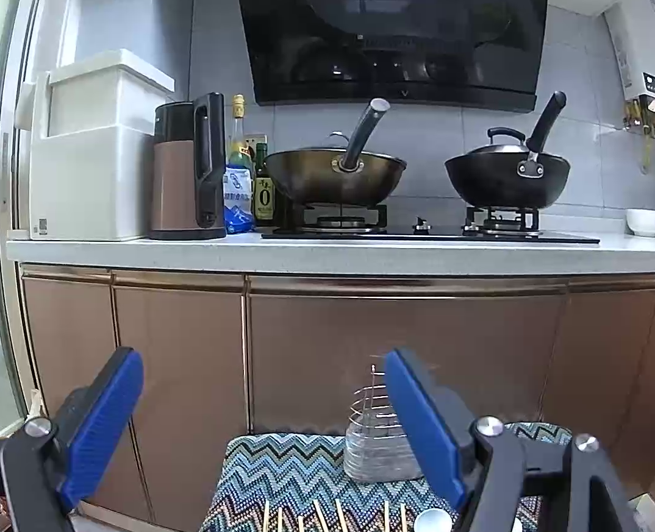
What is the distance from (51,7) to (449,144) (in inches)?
51.84

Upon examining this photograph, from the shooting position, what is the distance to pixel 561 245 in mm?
596

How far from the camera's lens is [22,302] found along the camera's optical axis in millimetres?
631

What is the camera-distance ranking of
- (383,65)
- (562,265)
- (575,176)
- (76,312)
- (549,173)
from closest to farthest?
(562,265)
(76,312)
(549,173)
(383,65)
(575,176)

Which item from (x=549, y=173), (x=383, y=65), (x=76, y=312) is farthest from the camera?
(x=383, y=65)

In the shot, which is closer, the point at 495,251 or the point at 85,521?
the point at 495,251

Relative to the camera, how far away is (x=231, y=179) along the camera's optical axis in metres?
0.803

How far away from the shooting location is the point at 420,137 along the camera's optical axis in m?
1.105

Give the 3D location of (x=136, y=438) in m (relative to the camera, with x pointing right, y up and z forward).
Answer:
(-0.393, -0.380, 0.668)

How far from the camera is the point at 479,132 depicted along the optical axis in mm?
1093

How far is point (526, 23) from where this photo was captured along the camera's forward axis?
2.636 ft

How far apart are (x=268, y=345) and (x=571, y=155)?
3.922 ft

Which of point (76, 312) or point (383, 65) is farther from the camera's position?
point (383, 65)

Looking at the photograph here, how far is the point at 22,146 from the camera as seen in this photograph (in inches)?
28.81

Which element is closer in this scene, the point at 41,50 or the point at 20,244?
the point at 20,244

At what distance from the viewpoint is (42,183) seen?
0.585 metres

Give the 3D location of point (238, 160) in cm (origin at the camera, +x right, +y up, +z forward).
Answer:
(-21.3, 25.7, 86.8)

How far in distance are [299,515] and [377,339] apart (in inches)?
11.90

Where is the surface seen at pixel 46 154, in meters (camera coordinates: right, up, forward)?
(-0.558, 0.225, 0.575)

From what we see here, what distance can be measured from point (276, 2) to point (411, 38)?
365 millimetres

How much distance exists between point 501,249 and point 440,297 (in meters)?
0.128

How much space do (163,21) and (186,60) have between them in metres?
0.214

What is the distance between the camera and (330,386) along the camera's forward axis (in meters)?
0.623
